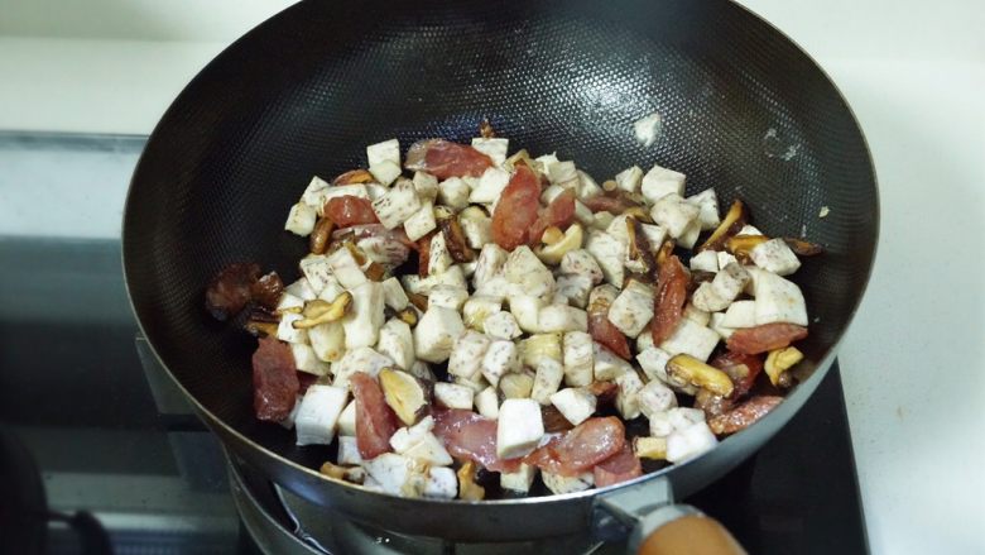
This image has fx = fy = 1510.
<question>how far is the dried shiitake mushroom piece @ (700, 374) from the sliced chinese sausage @ (581, 446) in real life</question>
<answer>Approximately 6.2 centimeters.</answer>
<question>I want to know how far the dried shiitake mushroom piece @ (700, 374) is from the camera.</question>
<answer>Approximately 62.9 centimeters.</answer>
<question>At what distance from the camera does the surface at (749, 218) appear?</question>
<answer>Approximately 69.7 centimeters.</answer>
<question>depth from camera for the sliced chinese sausage @ (581, 446)</question>
<answer>Approximately 60.7 centimeters.</answer>
<question>How far into the scene is the surface at (437, 401), counting from the camera?</question>
<answer>Approximately 64.1 centimeters.</answer>
<question>What's the distance from my viewpoint to the surface at (397, 6)?</question>
<answer>Approximately 72.6 centimeters.</answer>
<question>The surface at (691, 319) is how far from the camera?</question>
<answer>Approximately 65.7 centimeters.</answer>
